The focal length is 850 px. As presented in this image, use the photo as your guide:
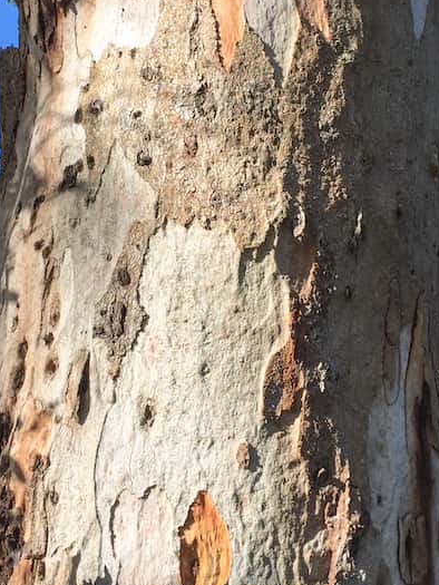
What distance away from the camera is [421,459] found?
53.9 inches

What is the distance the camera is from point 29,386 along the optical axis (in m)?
1.36

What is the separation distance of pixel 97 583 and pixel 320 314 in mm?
498

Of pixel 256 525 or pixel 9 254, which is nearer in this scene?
pixel 256 525

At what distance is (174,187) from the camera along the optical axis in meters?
1.31

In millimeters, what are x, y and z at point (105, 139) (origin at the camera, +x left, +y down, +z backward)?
(187, -250, -1388)

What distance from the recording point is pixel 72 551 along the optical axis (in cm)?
124

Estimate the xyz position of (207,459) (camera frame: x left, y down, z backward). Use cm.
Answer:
(2, 23, -121)

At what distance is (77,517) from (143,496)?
105 millimetres

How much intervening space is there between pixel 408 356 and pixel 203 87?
54cm

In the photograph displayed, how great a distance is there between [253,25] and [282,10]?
0.19 ft

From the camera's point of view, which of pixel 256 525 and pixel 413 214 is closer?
pixel 256 525

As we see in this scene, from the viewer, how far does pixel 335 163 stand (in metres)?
1.33

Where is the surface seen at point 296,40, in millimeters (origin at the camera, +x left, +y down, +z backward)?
(-125, -407, -1360)

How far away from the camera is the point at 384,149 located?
1397mm

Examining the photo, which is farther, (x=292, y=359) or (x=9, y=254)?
(x=9, y=254)

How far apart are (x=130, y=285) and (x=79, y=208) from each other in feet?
0.63

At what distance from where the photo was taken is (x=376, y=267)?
135 cm

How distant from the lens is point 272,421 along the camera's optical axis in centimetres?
122

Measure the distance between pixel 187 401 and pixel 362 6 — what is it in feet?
2.40

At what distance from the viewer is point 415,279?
142 cm
